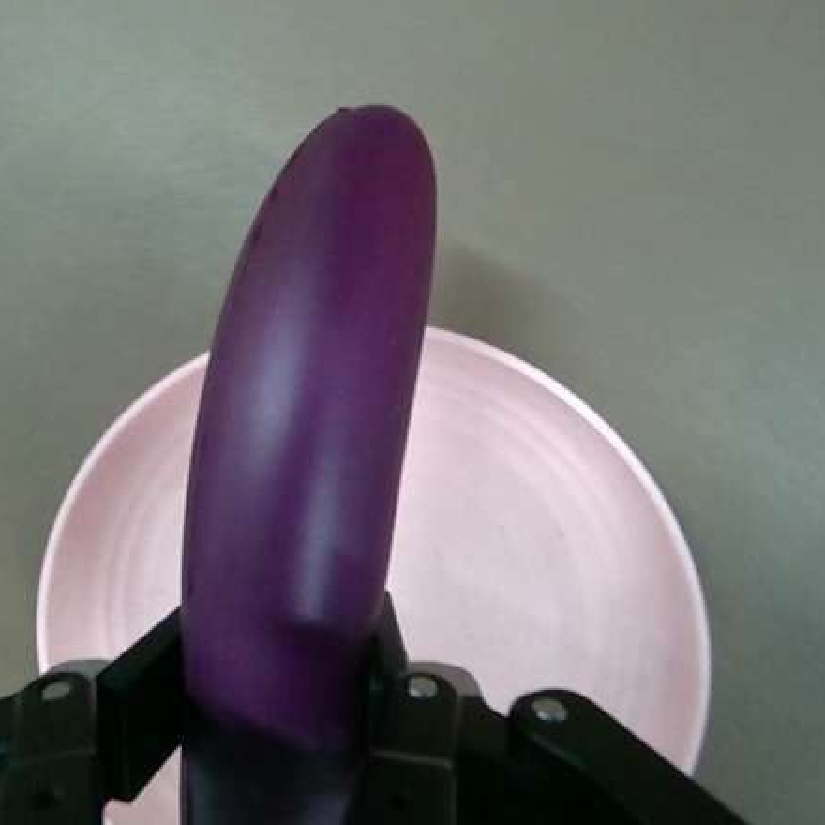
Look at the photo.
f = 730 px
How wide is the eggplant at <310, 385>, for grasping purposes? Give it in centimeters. Around 3.5 centimeters across.
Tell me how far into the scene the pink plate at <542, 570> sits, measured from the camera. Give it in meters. About 0.225 meters.
